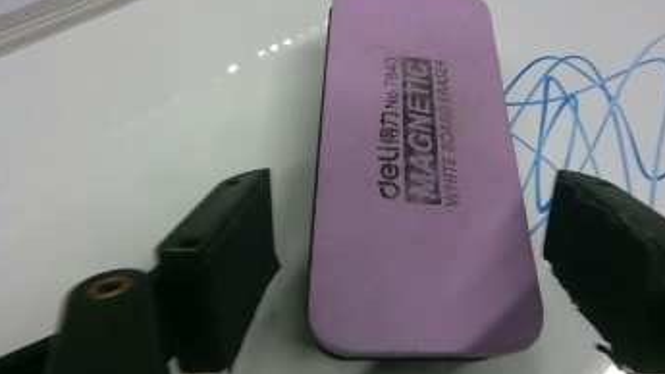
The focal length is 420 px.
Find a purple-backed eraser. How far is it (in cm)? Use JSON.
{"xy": [425, 286], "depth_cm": 8.0}
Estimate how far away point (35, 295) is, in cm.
10.8
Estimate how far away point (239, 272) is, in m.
0.071
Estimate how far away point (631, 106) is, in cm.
15.7
